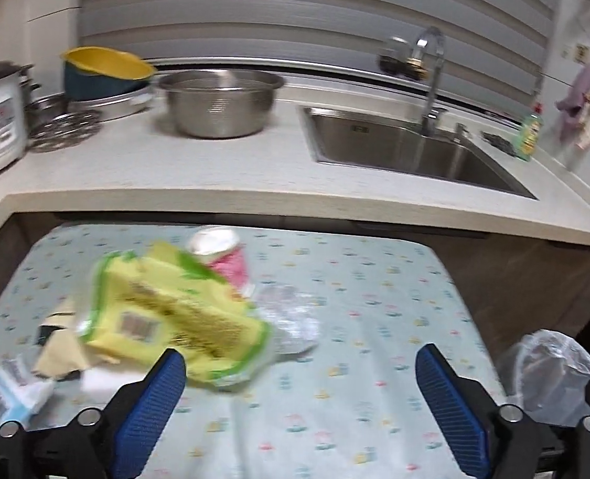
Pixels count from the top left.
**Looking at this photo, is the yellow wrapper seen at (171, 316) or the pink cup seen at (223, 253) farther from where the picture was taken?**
the pink cup

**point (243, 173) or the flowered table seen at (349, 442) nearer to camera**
the flowered table seen at (349, 442)

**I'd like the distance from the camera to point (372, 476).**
22.2 cm

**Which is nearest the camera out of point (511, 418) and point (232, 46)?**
point (511, 418)

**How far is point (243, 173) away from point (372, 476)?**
43.9 cm

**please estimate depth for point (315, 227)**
51.1 cm

